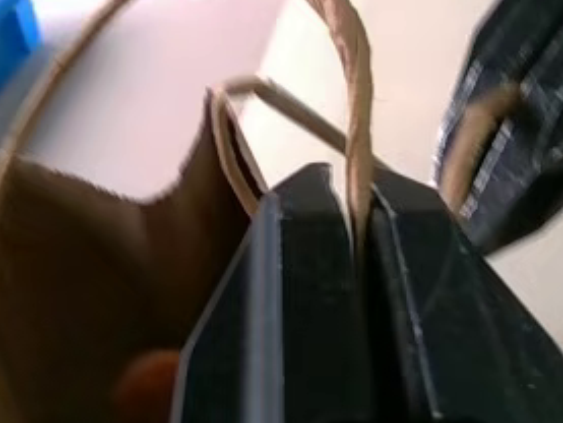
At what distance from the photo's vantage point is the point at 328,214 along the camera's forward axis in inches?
3.00

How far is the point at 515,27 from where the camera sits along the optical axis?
0.130 m

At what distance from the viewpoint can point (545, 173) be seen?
12.1cm

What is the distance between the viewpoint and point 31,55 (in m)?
0.589

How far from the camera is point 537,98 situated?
4.77 inches

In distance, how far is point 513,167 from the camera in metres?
0.122

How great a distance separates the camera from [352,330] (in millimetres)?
65

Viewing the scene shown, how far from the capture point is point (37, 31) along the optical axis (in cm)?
59.8

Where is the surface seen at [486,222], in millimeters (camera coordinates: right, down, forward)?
(32, 2, 125)

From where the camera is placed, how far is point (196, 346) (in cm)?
6.8
